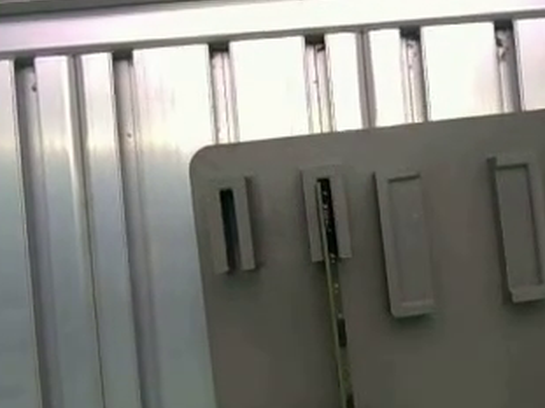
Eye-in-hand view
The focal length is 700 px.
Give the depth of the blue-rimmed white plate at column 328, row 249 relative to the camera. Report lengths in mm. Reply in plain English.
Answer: I don't see the blue-rimmed white plate anywhere in the frame.
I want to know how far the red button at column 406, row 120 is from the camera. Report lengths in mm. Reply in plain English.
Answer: I can't tell, because I don't see any red button.
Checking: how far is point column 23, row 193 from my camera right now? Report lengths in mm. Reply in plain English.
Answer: Somewhere near 293 millimeters.
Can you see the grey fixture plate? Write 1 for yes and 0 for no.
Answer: 1
